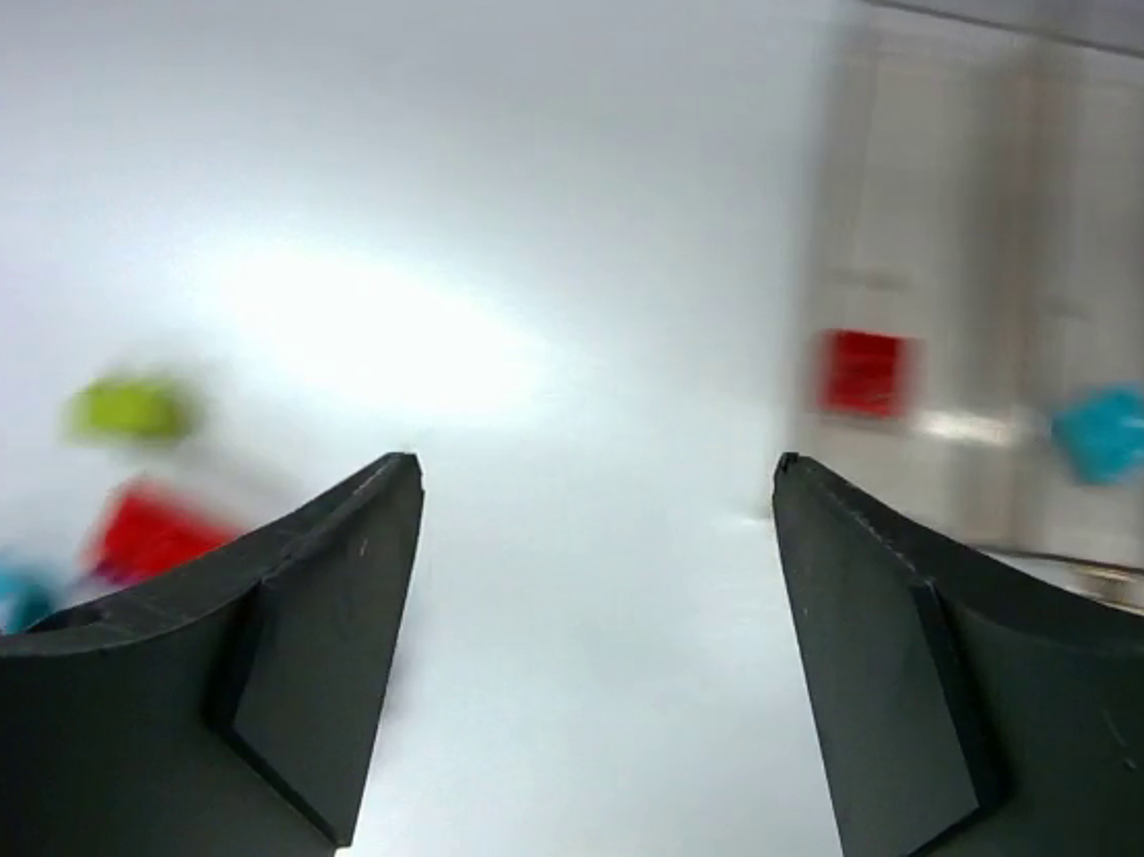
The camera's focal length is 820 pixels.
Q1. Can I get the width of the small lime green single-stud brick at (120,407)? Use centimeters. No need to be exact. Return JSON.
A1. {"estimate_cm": 3}

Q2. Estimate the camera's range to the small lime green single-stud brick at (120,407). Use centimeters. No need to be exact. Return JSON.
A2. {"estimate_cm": 33}

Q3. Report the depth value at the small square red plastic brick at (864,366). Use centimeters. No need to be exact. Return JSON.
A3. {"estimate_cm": 32}

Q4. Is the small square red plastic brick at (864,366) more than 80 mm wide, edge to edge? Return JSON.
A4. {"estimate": false}

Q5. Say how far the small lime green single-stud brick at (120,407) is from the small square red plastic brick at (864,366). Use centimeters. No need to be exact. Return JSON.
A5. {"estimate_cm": 30}

